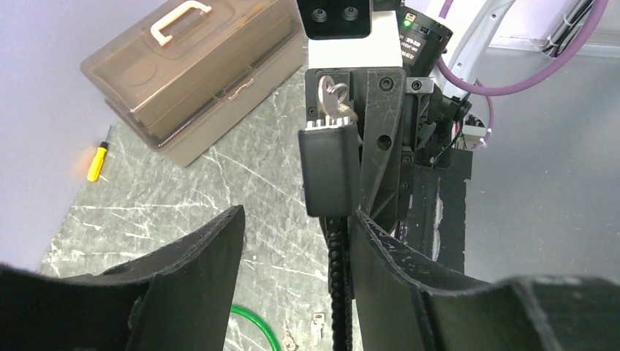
**distance camera the spot at pixel x=518, y=215
Use millimetres. Roughly is fine.**
Around 589 mm.

**How much distance separates the camera from the spot at pixel x=161, y=126? Use millimetres. Roughly is fine.**
Around 600 mm.

**Give an estimate of the distance between the spot at pixel x=126, y=119 and the spot at pixel x=134, y=227. Use millimetres. Roughly is fine.**
Around 239 mm.

**In the actual world, the spot at pixel x=161, y=126 is how far from the spot at pixel x=321, y=300? Use millimetres. Roughly is fine.**
Around 441 mm.

**The spot at pixel x=134, y=227 is how far from the camera? Use millimetres. Roughly is fine.**
Around 664 mm.

**depth from camera for the spot at pixel x=131, y=65
Use millimetres. Roughly is fine.**
Around 581 mm.

**Find the difference in distance from the camera, the spot at pixel x=126, y=119 versus the spot at pixel x=395, y=202. Use millimetres. Roughly is fine.**
Around 352 mm.

